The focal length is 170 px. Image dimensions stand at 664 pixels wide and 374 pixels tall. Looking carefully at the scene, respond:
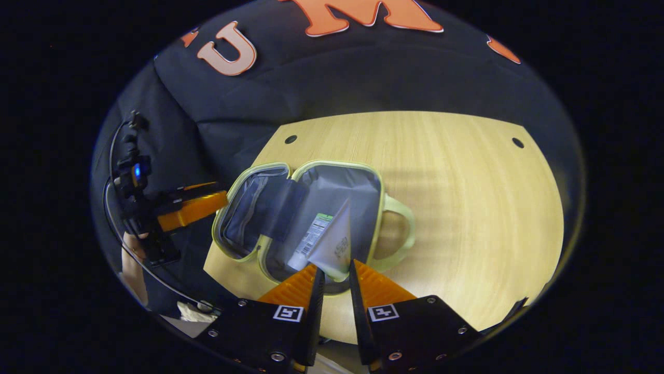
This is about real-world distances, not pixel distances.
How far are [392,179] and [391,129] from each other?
221mm

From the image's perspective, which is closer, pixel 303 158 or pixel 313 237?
pixel 313 237

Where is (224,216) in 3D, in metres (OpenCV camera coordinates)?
(-0.307, 0.076, 0.401)

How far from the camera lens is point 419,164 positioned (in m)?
0.373

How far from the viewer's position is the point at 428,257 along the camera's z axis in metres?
0.254

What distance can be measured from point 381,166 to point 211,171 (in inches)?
34.07

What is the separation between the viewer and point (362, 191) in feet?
1.211

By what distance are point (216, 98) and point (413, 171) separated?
0.828 m

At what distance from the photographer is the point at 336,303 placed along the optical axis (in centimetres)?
25.4

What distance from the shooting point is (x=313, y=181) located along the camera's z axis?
1.371 feet

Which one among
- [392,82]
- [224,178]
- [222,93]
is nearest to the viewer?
[392,82]

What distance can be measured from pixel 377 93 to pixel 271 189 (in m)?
0.472

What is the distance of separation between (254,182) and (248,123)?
0.404m

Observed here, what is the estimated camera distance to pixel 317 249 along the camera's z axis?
102 millimetres

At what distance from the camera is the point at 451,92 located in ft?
1.088

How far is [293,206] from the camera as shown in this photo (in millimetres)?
369

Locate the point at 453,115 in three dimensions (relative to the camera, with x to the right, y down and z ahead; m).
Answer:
(0.443, -0.324, 0.431)

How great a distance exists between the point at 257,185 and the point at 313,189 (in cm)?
17.9

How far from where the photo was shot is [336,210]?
0.363 m

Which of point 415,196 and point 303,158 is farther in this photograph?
point 303,158

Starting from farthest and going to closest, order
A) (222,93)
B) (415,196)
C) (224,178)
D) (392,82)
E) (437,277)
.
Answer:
(224,178) > (222,93) > (392,82) > (415,196) > (437,277)

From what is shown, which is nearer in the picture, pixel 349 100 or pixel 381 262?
pixel 381 262

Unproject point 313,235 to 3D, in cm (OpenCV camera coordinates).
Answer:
(-3.9, 9.7, 32.2)
